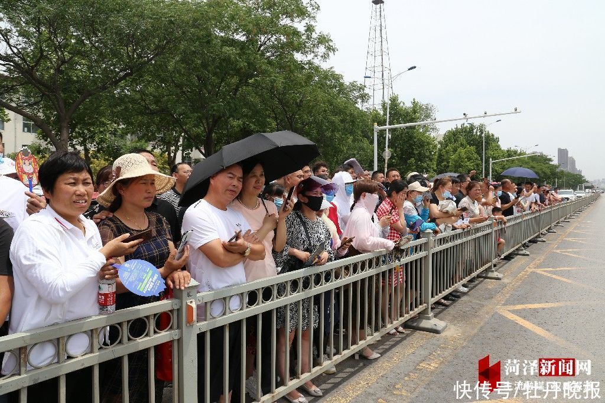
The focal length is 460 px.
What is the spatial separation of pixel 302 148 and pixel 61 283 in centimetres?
218

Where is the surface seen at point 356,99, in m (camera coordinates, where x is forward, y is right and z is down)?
(25.72, 3.03, -5.70)

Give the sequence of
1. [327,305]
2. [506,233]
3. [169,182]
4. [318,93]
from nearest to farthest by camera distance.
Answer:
[169,182] → [327,305] → [506,233] → [318,93]

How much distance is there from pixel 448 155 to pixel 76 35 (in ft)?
161

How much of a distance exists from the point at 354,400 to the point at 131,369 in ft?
6.35

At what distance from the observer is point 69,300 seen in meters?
2.16

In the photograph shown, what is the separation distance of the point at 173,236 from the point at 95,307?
193cm

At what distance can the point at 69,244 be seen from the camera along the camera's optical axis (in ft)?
7.30

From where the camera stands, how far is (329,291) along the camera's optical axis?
12.7ft

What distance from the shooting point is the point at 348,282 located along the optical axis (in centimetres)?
388

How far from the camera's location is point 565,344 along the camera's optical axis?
16.3 feet

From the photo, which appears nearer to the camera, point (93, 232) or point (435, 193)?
point (93, 232)

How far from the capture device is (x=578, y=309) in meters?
6.39

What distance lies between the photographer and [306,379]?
138 inches

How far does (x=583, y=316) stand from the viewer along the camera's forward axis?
6.04m

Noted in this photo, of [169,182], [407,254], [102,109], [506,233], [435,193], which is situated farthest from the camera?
[102,109]

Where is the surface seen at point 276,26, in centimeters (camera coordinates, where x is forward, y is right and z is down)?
(1961, -112, -745)

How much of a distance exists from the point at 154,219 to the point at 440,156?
193 feet

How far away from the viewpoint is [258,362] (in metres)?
3.03

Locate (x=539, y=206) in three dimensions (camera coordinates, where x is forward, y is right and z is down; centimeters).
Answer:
(1513, 779, 17)

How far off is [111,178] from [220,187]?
1257mm

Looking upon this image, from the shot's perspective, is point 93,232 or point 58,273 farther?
point 93,232

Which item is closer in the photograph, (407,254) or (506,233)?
(407,254)
